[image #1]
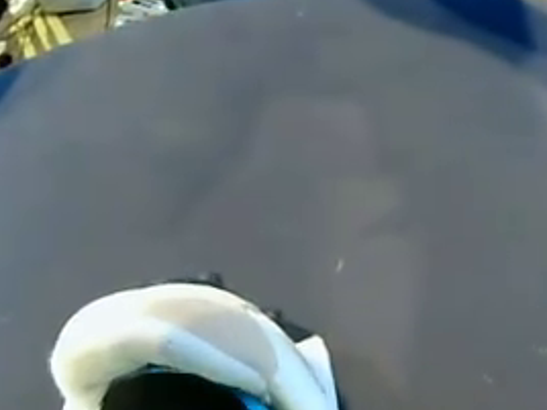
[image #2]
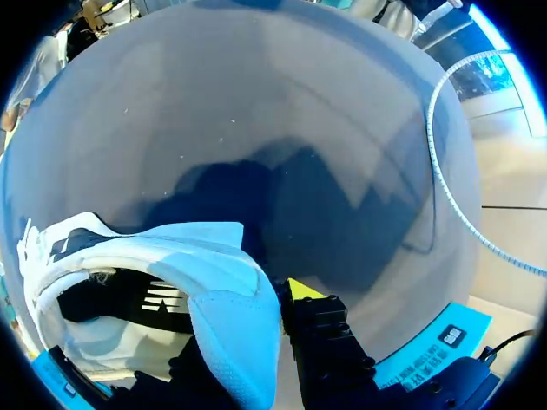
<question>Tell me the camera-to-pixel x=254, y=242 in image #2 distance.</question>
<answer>Roughly 5.7 inches</answer>
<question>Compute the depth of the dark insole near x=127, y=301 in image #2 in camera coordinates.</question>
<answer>Roughly 3.3 inches</answer>
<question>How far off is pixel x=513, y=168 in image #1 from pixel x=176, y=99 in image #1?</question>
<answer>Roughly 8.4 inches</answer>
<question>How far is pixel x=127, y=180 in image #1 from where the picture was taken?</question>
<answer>Roughly 9.8 inches</answer>
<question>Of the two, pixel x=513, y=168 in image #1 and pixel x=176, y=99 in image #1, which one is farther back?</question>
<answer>Pixel x=176, y=99 in image #1</answer>
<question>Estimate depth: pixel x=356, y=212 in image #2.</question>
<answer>Roughly 6.4 inches</answer>
